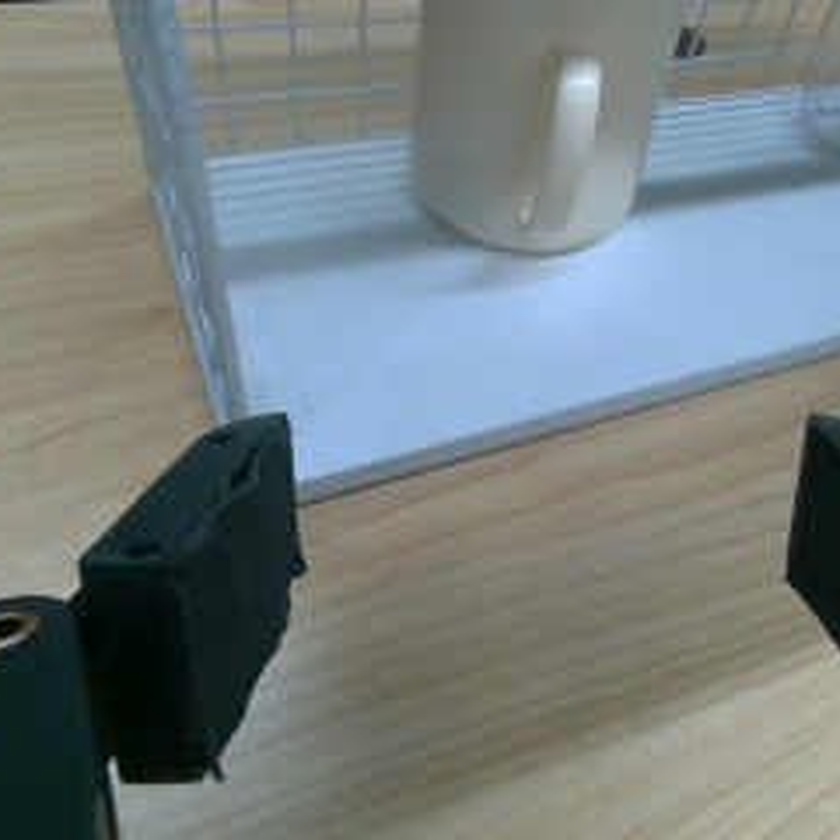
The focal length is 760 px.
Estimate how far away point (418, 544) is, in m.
0.210
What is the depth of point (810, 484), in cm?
9.5
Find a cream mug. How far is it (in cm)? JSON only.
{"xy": [533, 113], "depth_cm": 21.7}
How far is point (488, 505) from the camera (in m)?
0.220
